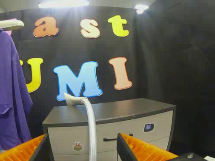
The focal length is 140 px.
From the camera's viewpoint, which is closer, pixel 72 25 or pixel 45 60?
pixel 45 60

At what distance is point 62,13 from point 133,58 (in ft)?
2.583

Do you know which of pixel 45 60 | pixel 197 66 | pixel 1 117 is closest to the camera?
pixel 1 117

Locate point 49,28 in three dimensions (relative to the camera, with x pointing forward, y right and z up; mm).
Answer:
(1033, -481, 510)

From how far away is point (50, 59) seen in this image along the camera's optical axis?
994mm

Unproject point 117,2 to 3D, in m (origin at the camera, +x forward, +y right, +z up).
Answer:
(2.956, 0.340, 2.191)

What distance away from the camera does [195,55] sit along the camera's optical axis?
73.3cm

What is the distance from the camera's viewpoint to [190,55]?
2.509 feet

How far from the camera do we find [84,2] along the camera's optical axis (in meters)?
2.763

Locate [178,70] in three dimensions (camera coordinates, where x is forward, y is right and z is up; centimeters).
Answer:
(86.9, 49.1, 7.1)

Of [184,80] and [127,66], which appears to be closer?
[184,80]

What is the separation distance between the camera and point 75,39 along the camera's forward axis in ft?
3.530

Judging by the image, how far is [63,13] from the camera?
109.2 cm

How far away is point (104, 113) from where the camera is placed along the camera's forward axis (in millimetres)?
536

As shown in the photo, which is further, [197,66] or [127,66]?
[127,66]

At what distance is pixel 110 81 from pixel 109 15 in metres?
0.728

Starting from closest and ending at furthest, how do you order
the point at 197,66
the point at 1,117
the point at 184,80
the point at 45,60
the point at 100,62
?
the point at 1,117 < the point at 197,66 < the point at 184,80 < the point at 45,60 < the point at 100,62

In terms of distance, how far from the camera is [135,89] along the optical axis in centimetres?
113.7

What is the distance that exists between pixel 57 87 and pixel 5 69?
0.572 m

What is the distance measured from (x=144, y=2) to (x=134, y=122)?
3559mm

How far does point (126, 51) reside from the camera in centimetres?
116.9

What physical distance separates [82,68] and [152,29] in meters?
0.701

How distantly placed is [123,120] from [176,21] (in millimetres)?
857
